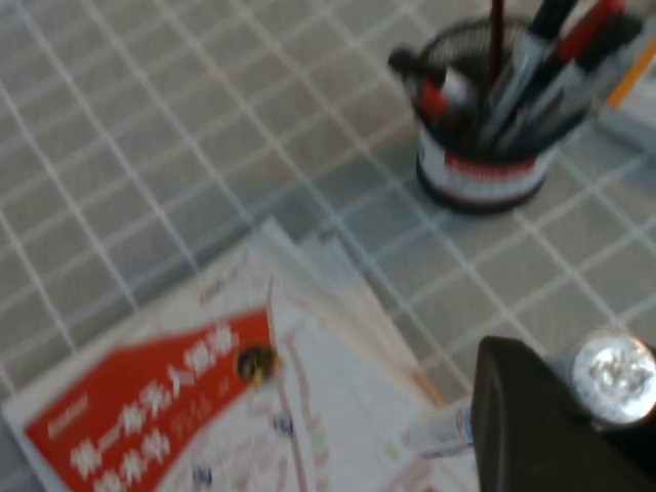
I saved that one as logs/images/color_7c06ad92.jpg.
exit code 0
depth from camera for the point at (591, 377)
I'd estimate 9 cm.
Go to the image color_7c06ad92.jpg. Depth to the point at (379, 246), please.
The camera is 40 cm from the point at (379, 246).
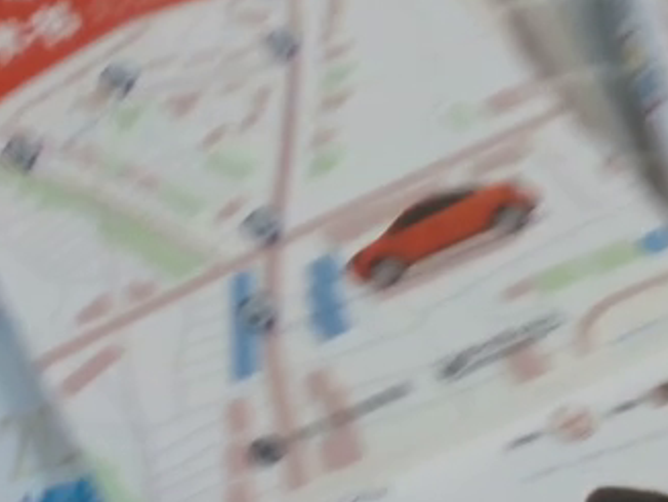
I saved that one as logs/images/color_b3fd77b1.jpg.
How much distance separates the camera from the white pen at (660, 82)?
41 cm.
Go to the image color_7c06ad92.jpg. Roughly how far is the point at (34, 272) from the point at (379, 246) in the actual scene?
Somewhere around 23 cm.
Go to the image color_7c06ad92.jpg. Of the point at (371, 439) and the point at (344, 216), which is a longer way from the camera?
The point at (344, 216), by depth.
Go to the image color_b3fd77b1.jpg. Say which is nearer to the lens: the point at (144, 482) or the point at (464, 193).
That's the point at (144, 482).
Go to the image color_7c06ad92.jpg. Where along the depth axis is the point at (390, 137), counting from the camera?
Its depth is about 42 cm.
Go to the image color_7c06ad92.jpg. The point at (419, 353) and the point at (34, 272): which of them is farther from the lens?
It would be the point at (34, 272).
